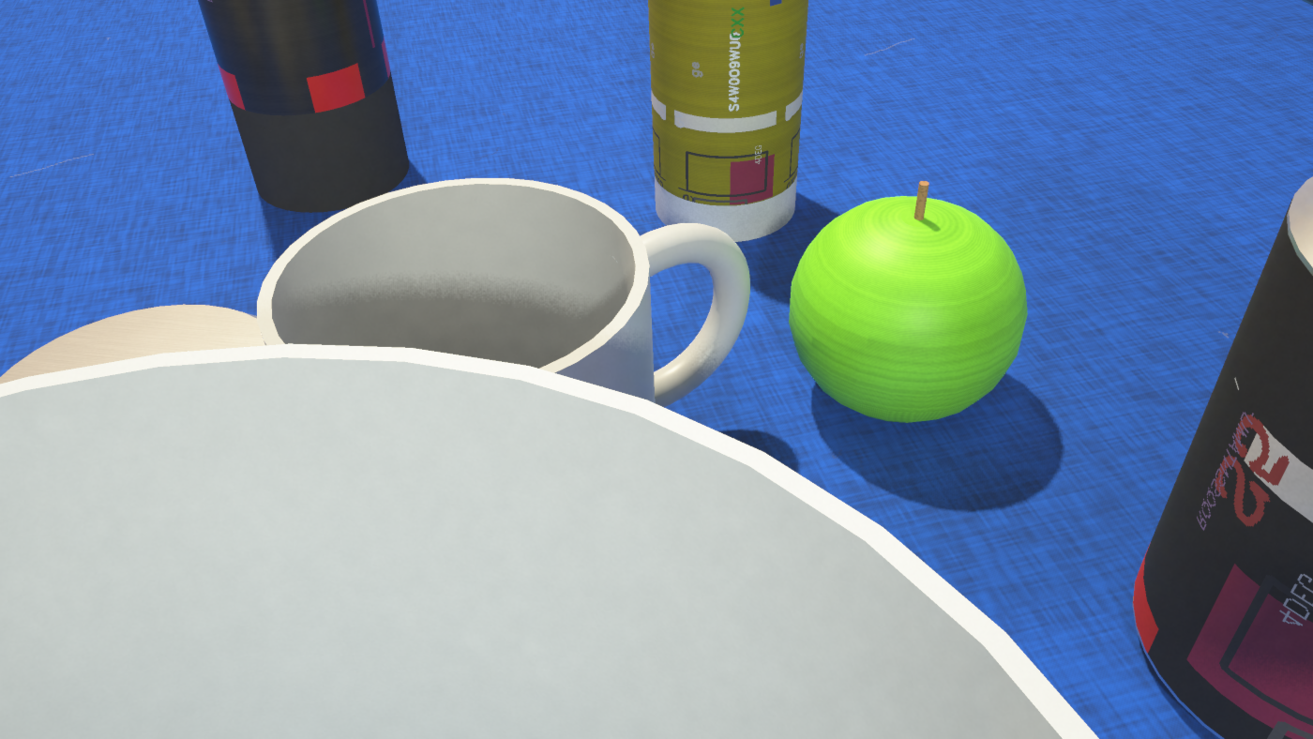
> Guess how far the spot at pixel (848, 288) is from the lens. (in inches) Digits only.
10.5
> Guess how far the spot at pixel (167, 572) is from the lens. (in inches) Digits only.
6.5
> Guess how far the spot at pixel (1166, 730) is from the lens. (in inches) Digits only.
8.7
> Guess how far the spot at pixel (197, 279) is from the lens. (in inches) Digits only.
14.3
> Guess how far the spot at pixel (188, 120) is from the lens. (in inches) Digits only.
18.1
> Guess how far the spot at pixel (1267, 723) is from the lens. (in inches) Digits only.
8.0
